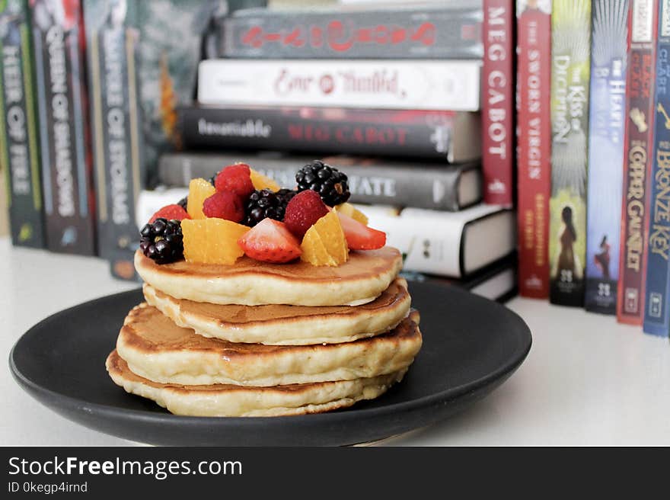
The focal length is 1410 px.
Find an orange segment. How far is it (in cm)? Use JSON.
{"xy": [212, 241], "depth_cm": 63.0}
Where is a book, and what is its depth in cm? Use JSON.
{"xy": [357, 170], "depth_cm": 83.7}
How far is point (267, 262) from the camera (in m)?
0.627
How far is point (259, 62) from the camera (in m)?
0.900
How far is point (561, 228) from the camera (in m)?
0.809
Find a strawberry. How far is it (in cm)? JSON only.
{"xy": [270, 242], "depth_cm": 61.9}
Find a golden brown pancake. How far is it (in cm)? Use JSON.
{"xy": [256, 360], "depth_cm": 59.3}
